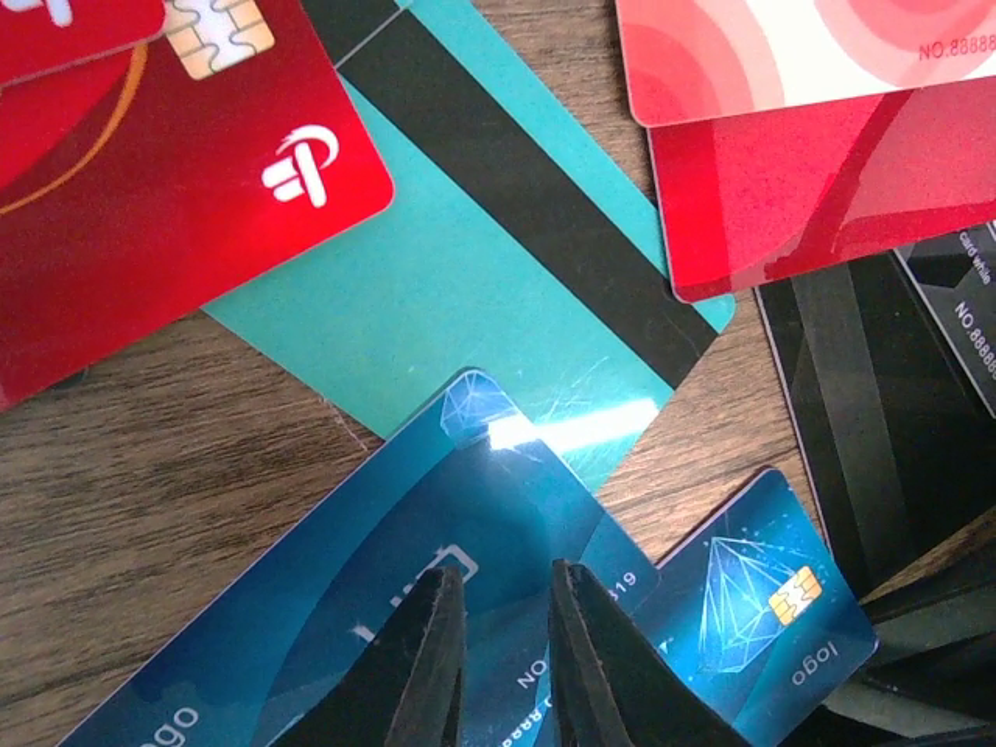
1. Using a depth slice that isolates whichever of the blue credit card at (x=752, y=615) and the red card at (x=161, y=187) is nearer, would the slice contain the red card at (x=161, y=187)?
Yes.
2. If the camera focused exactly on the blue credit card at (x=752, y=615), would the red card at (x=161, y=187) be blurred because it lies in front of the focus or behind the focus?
In front of the focus.
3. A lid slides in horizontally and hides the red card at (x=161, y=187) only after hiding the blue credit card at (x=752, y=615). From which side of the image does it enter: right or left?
Right.
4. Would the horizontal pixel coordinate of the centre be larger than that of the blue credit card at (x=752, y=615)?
No.
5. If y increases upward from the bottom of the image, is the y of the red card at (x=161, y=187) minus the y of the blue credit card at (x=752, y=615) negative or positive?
Positive.
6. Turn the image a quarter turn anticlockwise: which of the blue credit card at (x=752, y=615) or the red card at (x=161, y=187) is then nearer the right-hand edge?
The blue credit card.
